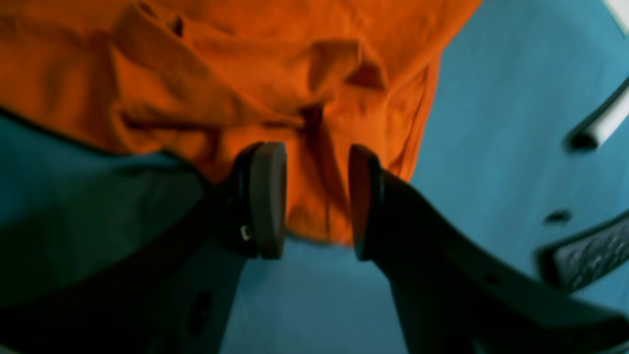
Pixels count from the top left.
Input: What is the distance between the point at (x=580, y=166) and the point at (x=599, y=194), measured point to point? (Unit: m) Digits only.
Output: 0.031
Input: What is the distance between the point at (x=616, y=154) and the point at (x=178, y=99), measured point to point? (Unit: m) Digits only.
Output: 0.332
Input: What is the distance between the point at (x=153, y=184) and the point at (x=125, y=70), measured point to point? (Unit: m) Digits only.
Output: 0.062
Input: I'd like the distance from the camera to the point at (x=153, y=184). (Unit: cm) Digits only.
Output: 15.8
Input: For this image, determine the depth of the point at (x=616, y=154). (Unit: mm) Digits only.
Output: 220
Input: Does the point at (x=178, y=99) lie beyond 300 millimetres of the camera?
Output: no
